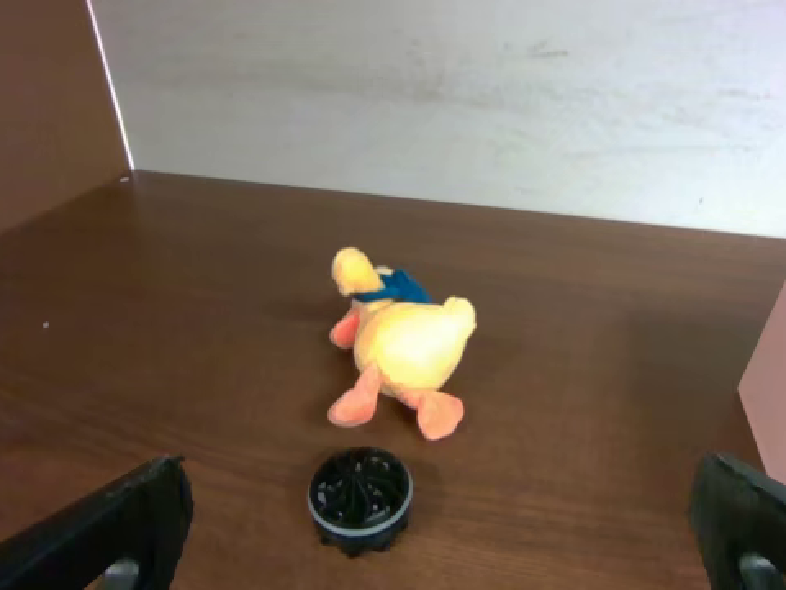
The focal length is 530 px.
- camera to the yellow plush duck @ 403,333 distance pls
- roughly 323 millimeters
- Quick check: the small black round toy @ 361,492 wider than 110 millimeters?
- no
- Tell me how far into the scene the small black round toy @ 361,492 sits, measured from the camera.
- roughly 259 millimeters
